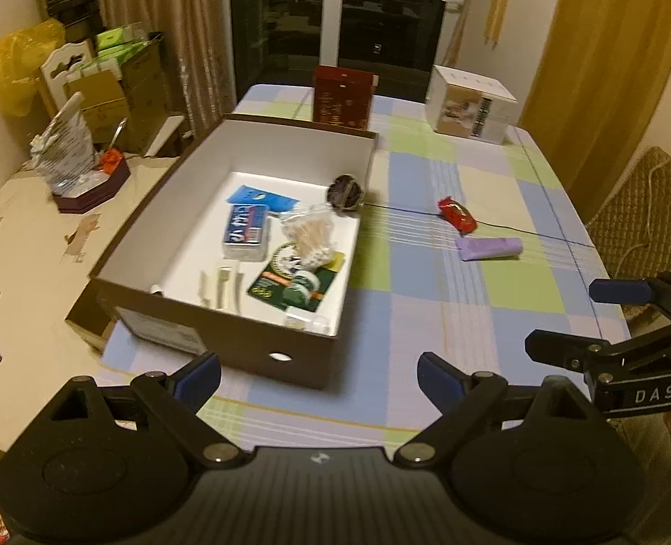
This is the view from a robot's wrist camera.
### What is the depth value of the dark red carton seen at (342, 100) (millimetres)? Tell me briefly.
Somewhere near 538 millimetres.

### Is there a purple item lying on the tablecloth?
Yes, a purple item is lying on the checked tablecloth.

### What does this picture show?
A table with a checked cloth holds a large open box of small items, with a few other packages around it and black gripper parts in the foreground.

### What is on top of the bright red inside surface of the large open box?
The inside of the large open box is white, not red, and it holds several small items, including a blue package and a clear plastic bag.

